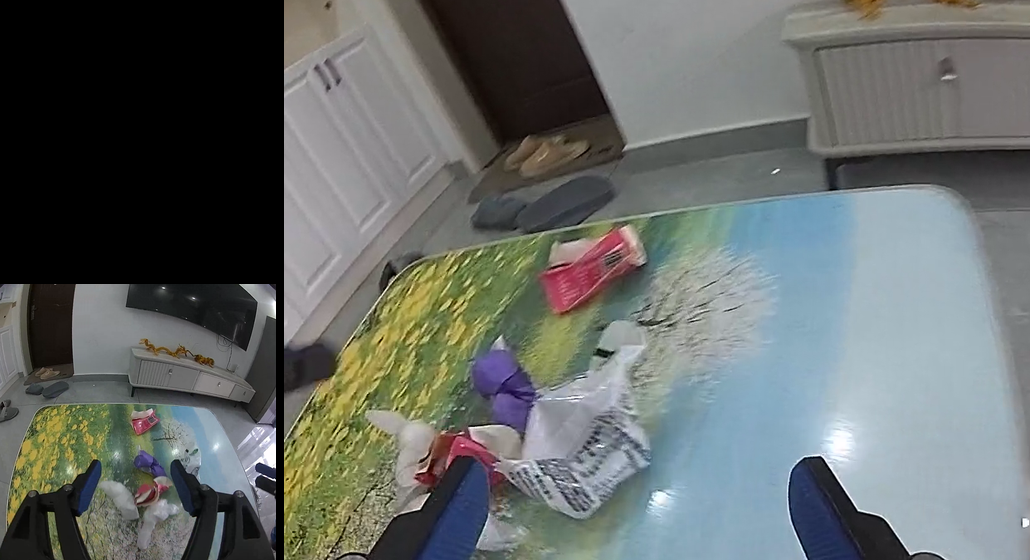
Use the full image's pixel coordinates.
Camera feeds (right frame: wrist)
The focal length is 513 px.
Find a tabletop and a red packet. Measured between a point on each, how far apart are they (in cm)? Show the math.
Tabletop: at (856, 337), depth ≈ 26.3 cm
Red packet: at (594, 266), depth ≈ 37.7 cm
Gap in the image plane ≈ 16.0 cm
Depth gap = 37.7 - 26.3 = 11.4 cm
Total distance = sqrt(gap in the image plane^2 + depth gap^2) = sqrt(16.0^2 + 11.4^2) = 19.6 cm
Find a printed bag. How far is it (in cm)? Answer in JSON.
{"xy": [586, 436], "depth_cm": 25.0}
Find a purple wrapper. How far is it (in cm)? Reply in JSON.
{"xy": [507, 382], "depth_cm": 30.2}
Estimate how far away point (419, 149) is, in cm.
214.2
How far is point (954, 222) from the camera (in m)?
0.29
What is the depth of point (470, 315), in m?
0.43
